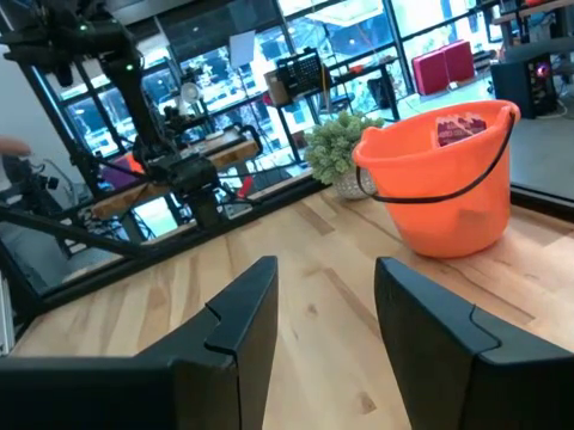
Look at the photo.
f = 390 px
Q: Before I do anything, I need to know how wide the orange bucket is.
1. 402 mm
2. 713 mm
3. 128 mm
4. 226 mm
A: 3
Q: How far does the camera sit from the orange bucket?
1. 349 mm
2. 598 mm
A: 1
